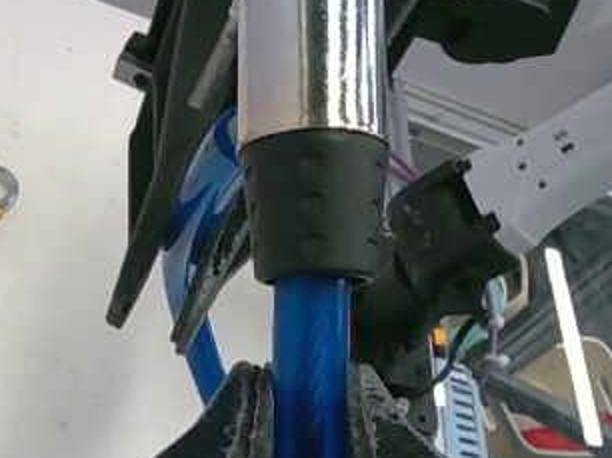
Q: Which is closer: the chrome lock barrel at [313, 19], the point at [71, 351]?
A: the chrome lock barrel at [313, 19]
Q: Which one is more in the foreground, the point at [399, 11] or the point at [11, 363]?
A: the point at [399, 11]
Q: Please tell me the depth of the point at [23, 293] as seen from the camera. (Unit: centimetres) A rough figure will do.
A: 50 cm
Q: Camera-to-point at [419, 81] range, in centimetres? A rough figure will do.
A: 84 cm
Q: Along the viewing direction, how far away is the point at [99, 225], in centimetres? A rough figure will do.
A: 56 cm
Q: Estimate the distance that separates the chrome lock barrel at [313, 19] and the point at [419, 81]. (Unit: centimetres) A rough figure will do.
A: 74 cm
